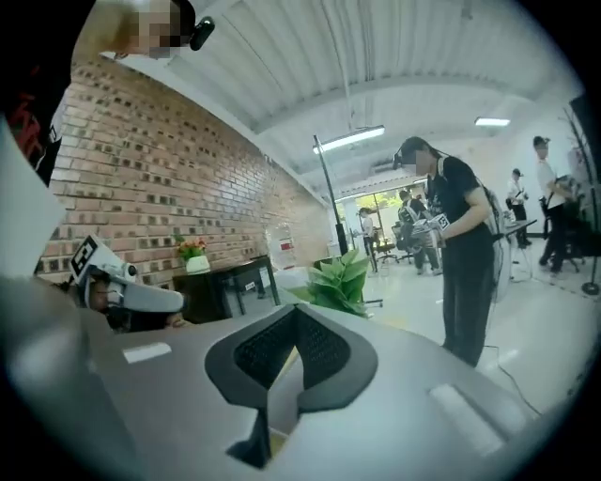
- the point at column 222, row 318 depth from viewpoint: 442 millimetres
